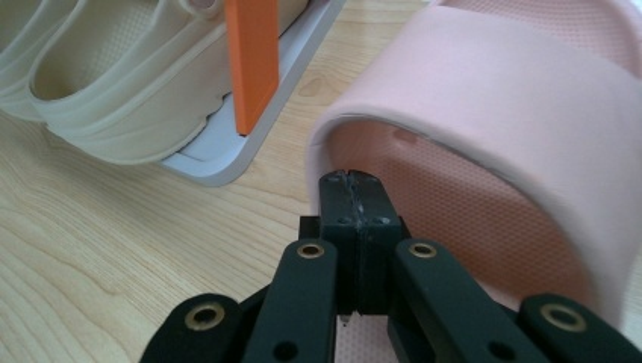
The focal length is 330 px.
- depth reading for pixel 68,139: 0.169 meters.
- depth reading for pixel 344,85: 0.192 meters.
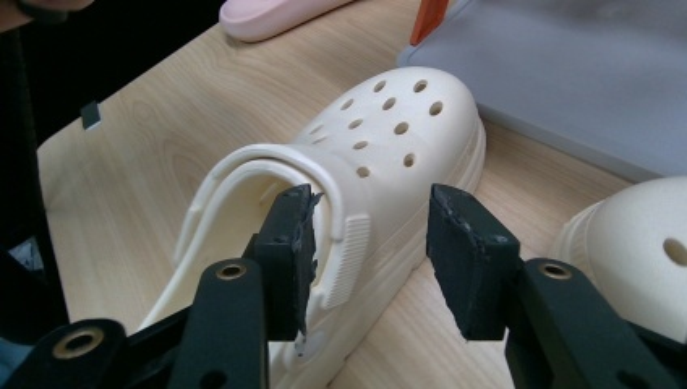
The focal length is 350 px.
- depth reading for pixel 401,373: 0.179 meters.
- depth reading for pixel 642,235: 0.126 meters.
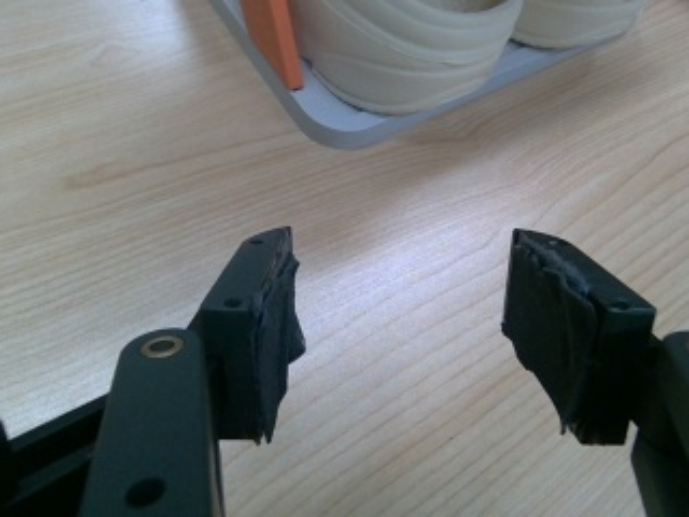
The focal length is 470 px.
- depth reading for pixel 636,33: 0.289 meters.
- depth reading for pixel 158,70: 0.208 meters.
